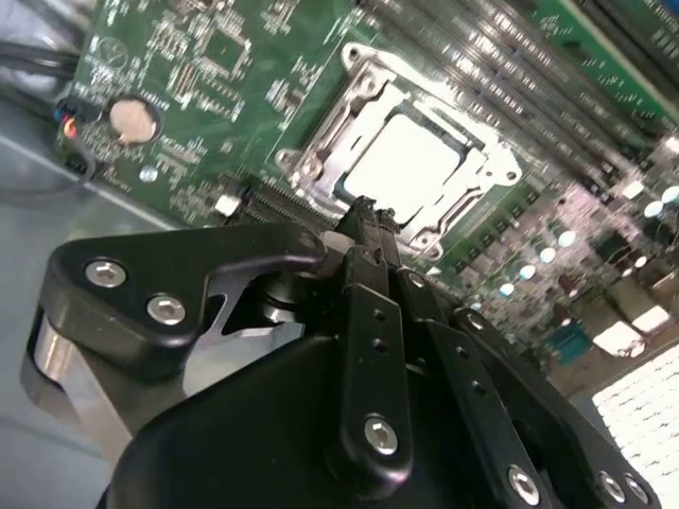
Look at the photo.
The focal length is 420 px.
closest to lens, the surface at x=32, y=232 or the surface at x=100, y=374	The surface at x=100, y=374
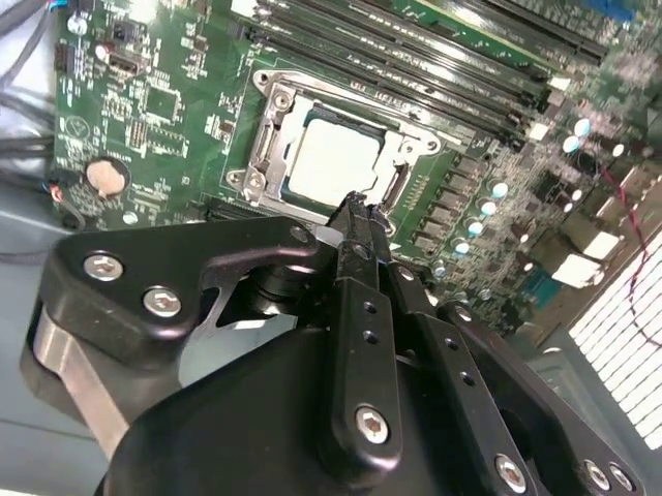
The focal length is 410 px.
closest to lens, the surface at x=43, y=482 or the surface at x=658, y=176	The surface at x=43, y=482
